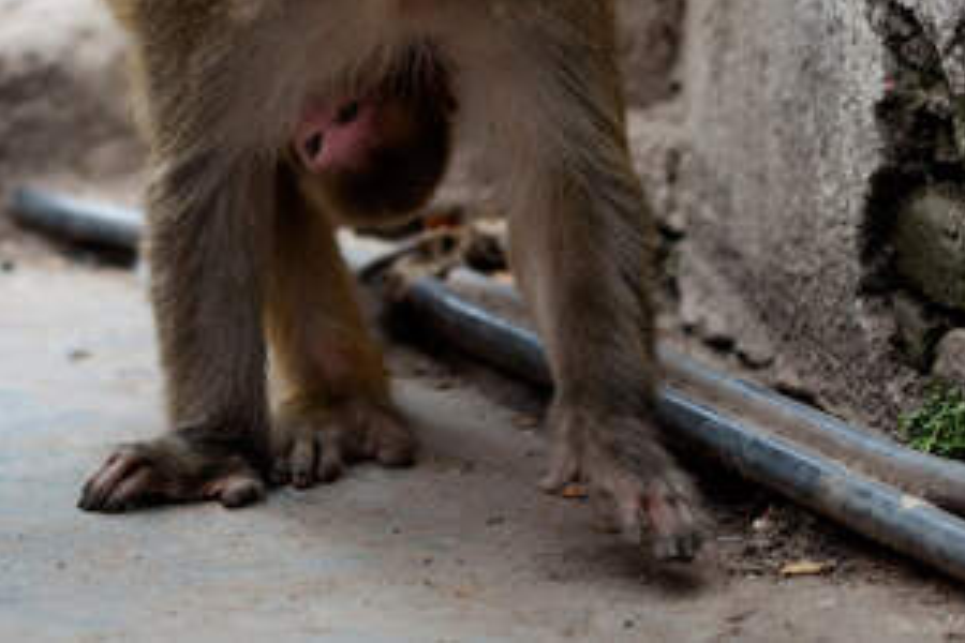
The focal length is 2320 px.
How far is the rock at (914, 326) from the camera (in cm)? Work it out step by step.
Edges: (886, 300), (947, 331)
Actual span ≈ 10.3 cm
Span in pixels = √((947 − 886)² + (331 − 300)²) = 68 px
Distance = focal length × actual span ÷ span in pixels = 2320 × 10.3 ÷ 68 = 351.4 cm
